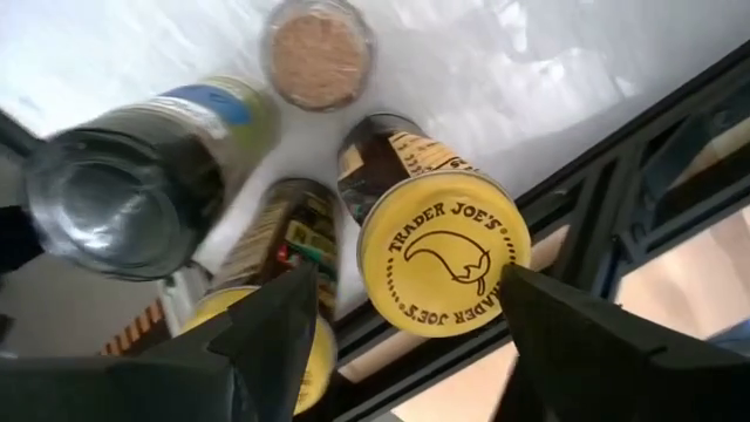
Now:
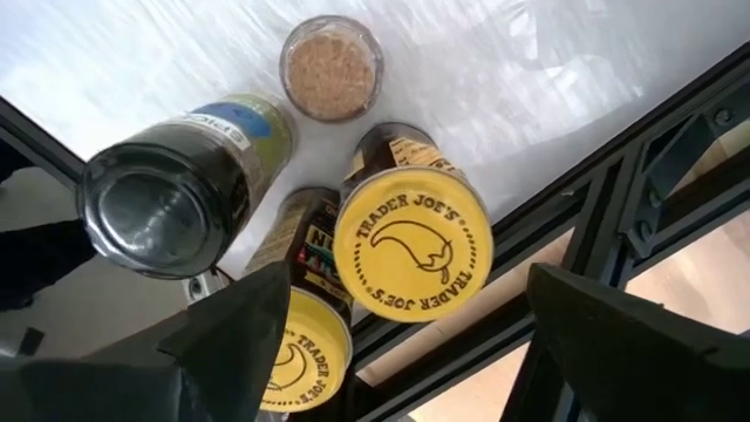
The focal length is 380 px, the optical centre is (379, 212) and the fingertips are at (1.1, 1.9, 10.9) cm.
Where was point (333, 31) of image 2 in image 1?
[322, 10]
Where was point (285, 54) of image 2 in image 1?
[268, 34]
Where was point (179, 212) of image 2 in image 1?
[144, 209]
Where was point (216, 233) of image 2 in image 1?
[183, 232]
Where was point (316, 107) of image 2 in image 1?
[301, 93]
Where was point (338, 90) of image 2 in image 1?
[325, 76]
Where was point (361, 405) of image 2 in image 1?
[340, 402]
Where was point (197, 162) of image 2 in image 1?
[165, 153]
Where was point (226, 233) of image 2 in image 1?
[196, 231]
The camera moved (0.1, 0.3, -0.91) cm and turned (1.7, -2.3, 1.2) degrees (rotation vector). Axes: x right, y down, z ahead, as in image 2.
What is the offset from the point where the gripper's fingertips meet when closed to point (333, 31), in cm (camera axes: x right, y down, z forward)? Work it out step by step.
Match in image 1: (322, 10)
Lens distortion: small
Corrected for the turn = (322, 10) rotated by (-1.7, 2.3, -1.2) degrees = (334, 26)
Parallax in y = 26 − 31 = -5 px, too small to triangulate
Estimated depth ≈ 13.3 cm
Right of the camera = (x − centre x) × depth ÷ focal length = (333 − 379) × 13.3 ÷ 380 = -1.6 cm
Down from the camera = (y − centre y) × depth ÷ focal length = (31 − 212) × 13.3 ÷ 380 = -6.3 cm
From the fingertips = (right, down, depth) − fingertips = (-1.6, -6.3, 13.3) − (1.1, 1.9, 10.9) = (-2.7, -8.2, 2.4) cm
Between the fingers? no
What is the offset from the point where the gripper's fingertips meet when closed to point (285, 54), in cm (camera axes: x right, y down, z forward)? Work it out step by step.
Match in image 1: (268, 34)
Lens distortion: small
Corrected for the turn = (268, 34) rotated by (-1.7, 2.3, -1.2) degrees = (282, 52)
Parallax in x = 282 − 285 = -3 px, too small to triangulate
Estimated depth ≈ 13.8 cm
Right of the camera = (x − centre x) × depth ÷ focal length = (285 − 379) × 13.8 ÷ 380 = -3.4 cm
Down from the camera = (y − centre y) × depth ÷ focal length = (54 − 212) × 13.8 ÷ 380 = -5.7 cm
From the fingertips = (right, down, depth) − fingertips = (-3.4, -5.7, 13.8) − (1.1, 1.9, 10.9) = (-4.5, -7.6, 2.9) cm
Between the fingers? no
